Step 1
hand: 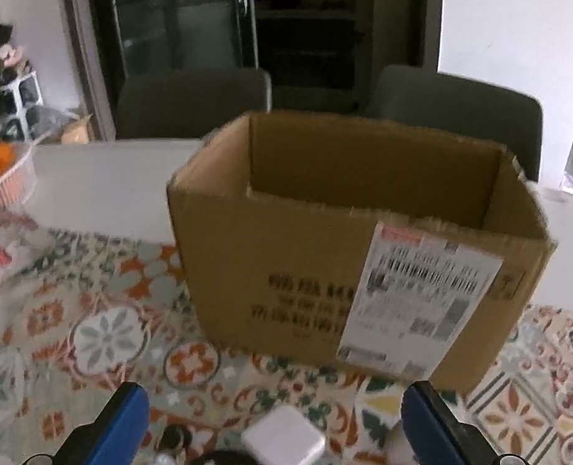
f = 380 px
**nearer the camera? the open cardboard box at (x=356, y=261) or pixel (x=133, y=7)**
the open cardboard box at (x=356, y=261)

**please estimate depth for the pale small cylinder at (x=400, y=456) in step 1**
20.7 cm

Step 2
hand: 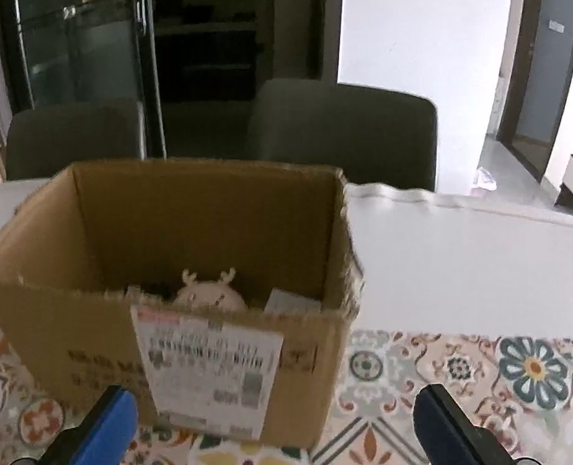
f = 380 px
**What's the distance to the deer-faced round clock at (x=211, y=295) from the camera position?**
31.4 cm

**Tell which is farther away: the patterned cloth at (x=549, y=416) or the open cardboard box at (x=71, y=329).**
the patterned cloth

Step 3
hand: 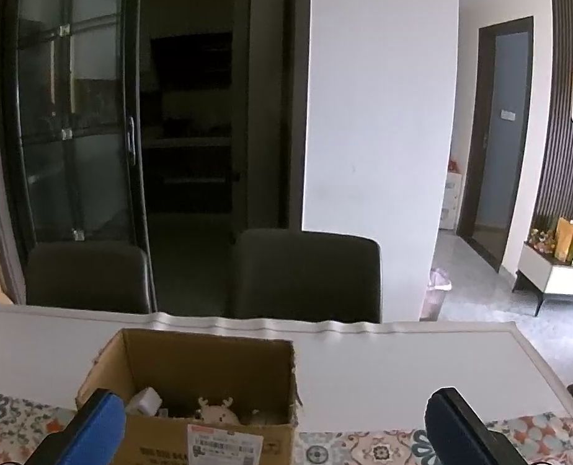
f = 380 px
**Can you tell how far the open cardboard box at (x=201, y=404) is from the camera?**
47.7 cm

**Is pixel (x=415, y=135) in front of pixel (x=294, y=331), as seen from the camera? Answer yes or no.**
no

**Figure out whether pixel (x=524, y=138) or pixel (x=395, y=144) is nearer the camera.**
pixel (x=395, y=144)

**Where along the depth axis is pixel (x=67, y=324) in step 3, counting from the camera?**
71.0 cm

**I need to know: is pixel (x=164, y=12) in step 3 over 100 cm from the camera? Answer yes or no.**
yes

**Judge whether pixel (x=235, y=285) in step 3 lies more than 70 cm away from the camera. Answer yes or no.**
yes

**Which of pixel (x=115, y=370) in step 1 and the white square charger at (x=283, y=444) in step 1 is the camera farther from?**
pixel (x=115, y=370) in step 1

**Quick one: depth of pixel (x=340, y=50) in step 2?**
121.1 cm

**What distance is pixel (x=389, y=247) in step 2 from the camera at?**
46.1 cm

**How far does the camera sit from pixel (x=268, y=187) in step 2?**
29.0 cm

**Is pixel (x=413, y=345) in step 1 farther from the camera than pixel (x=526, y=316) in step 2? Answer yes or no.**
no

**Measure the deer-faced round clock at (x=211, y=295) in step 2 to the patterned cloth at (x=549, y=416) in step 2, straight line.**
33.2 cm

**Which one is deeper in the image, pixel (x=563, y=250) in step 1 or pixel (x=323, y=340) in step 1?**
pixel (x=563, y=250) in step 1

